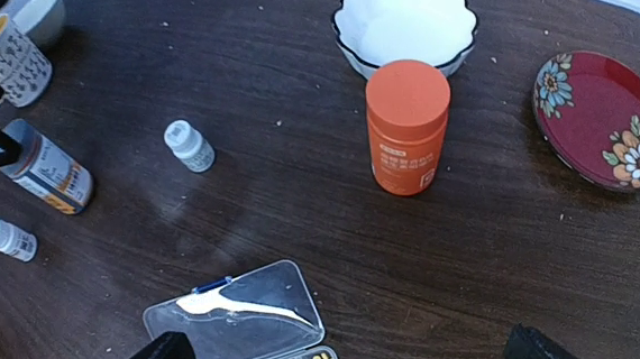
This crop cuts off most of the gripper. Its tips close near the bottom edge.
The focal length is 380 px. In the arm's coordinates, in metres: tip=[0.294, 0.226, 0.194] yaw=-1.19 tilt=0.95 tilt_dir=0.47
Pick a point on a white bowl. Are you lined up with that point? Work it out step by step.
White bowl: at (401, 17)
Spot straight below the gripper: (379, 356)
Gap right in the picture ~ 0.042 m
Gap up in the picture ~ 0.325 m
Picture right, in the arm's axes = (cos(yaw), sin(yaw)) = (cos(-1.19), sin(-1.19)) = (0.372, -0.928)
Picture up, in the arm's axes = (-sin(yaw), cos(yaw)) = (0.928, 0.372)
Move = gap right * picture right + gap up * picture up = 0.042 * (0.372, -0.928) + 0.325 * (0.928, 0.372) = (0.317, 0.082) m
Target = tip + move = (0.294, 0.226) + (0.317, 0.082) = (0.611, 0.308) m
Distance to move = sqrt(0.317**2 + 0.082**2) = 0.327 m
Lined up (within 0.02 m)? 0.327 >= 0.02, so no
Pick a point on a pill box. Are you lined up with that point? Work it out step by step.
Pill box: at (252, 324)
Spot straight below the gripper: (379, 356)
Gap right in the picture ~ -0.092 m
Gap up in the picture ~ 0.023 m
Picture right, in the arm's axes = (cos(yaw), sin(yaw)) = (cos(-1.19), sin(-1.19)) = (0.372, -0.928)
Picture up, in the arm's axes = (-sin(yaw), cos(yaw)) = (0.928, 0.372)
Move = gap right * picture right + gap up * picture up = -0.092 * (0.372, -0.928) + 0.023 * (0.928, 0.372) = (-0.013, 0.094) m
Target = tip + move = (0.294, 0.226) + (-0.013, 0.094) = (0.281, 0.320) m
Distance to move = sqrt((-0.013)**2 + 0.094**2) = 0.095 m
Lined up (within 0.02 m)? 0.095 >= 0.02, so no
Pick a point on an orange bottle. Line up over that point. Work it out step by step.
Orange bottle: at (407, 92)
Spot straight below the gripper: (379, 356)
Gap right in the picture ~ 0.028 m
Gap up in the picture ~ 0.146 m
Picture right, in the arm's axes = (cos(yaw), sin(yaw)) = (cos(-1.19), sin(-1.19)) = (0.372, -0.928)
Picture up, in the arm's axes = (-sin(yaw), cos(yaw)) = (0.928, 0.372)
Move = gap right * picture right + gap up * picture up = 0.028 * (0.372, -0.928) + 0.146 * (0.928, 0.372) = (0.146, 0.028) m
Target = tip + move = (0.294, 0.226) + (0.146, 0.028) = (0.440, 0.254) m
Distance to move = sqrt(0.146**2 + 0.028**2) = 0.149 m
Already lined up (within 0.02 m)? 0.149 >= 0.02, so no
